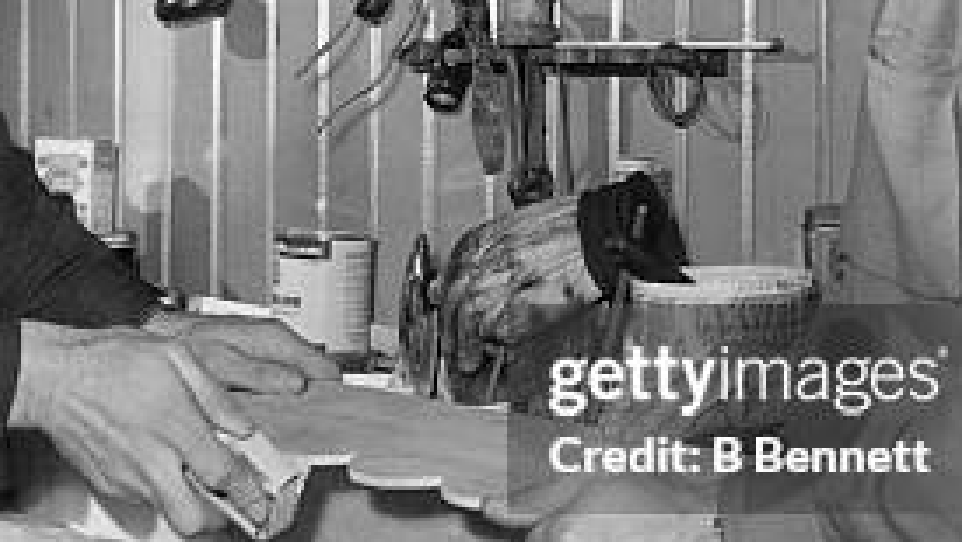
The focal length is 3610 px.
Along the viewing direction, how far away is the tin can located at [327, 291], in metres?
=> I'd say 3.003 metres.
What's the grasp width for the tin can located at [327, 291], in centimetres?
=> Looks like 8.9 centimetres.
